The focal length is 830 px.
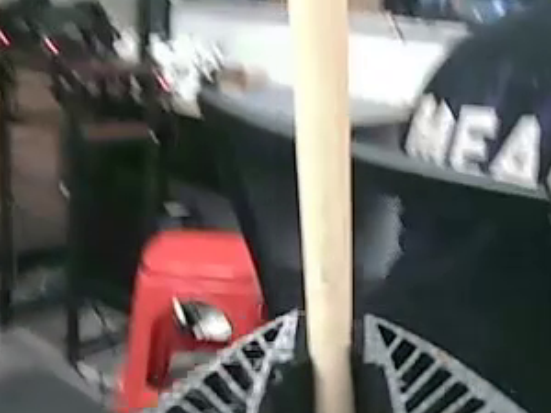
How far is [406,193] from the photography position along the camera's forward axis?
646 millimetres

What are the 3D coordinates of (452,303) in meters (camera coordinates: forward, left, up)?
(0.675, -0.145, -0.080)

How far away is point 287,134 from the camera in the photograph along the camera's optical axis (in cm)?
71.9

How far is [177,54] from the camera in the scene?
239.0 centimetres

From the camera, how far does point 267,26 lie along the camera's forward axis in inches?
101.04

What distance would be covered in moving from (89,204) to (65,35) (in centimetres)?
46.3

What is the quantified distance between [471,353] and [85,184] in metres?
1.781

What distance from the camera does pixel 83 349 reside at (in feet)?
7.320

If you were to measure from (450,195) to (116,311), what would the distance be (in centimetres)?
190.5

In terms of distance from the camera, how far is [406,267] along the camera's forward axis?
0.702 m

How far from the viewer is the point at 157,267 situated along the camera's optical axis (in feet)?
6.002

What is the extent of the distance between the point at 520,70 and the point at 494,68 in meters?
0.031

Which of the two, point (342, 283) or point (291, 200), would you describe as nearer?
point (342, 283)

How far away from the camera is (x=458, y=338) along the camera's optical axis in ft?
2.234

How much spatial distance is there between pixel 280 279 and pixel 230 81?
1.695 metres

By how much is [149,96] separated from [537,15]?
171.5 cm

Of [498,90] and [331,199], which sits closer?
[331,199]

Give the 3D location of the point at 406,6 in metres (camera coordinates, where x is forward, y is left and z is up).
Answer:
(2.530, -0.402, 0.618)

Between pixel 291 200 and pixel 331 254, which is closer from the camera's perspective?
pixel 331 254

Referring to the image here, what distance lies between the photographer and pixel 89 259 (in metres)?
2.430

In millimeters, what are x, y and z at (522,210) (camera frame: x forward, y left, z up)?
(593, -180, -3)
